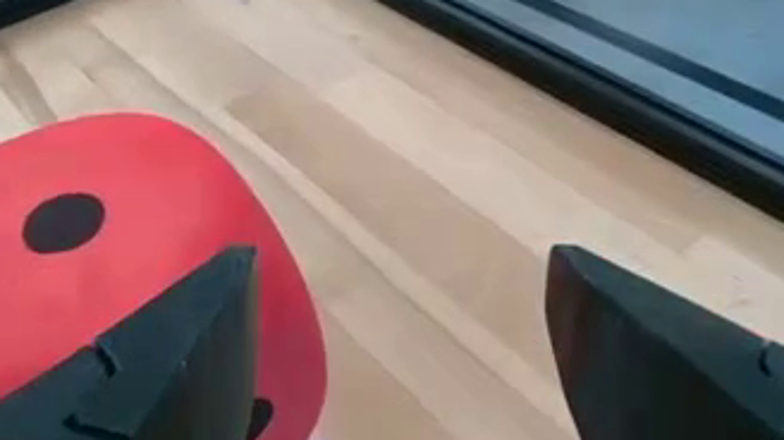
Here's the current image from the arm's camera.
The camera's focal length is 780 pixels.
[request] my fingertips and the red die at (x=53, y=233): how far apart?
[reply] 8.6 centimetres
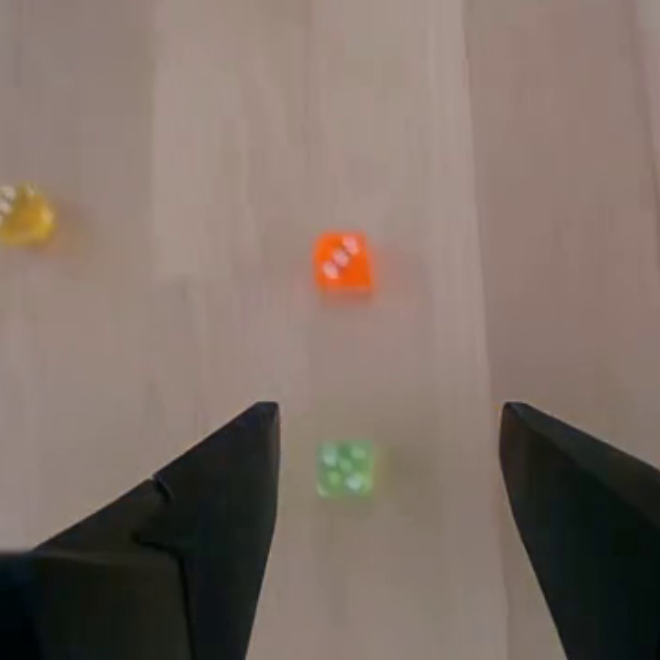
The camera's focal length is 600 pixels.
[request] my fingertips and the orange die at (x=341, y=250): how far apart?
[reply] 6.2 centimetres
